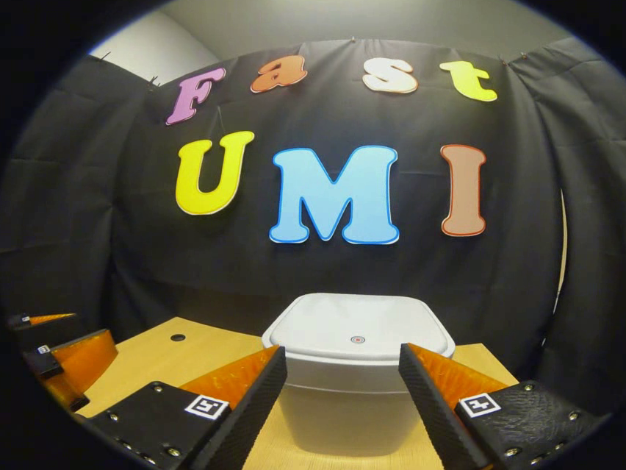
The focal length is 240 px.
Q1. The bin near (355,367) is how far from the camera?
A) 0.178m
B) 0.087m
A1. A) 0.178m

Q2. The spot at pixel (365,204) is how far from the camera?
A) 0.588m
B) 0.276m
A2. A) 0.588m

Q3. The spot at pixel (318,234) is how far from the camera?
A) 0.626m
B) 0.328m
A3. A) 0.626m

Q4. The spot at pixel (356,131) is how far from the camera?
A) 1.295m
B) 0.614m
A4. B) 0.614m

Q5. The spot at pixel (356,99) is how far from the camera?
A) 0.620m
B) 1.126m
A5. A) 0.620m

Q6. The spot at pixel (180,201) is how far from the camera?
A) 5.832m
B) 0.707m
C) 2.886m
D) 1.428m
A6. B) 0.707m

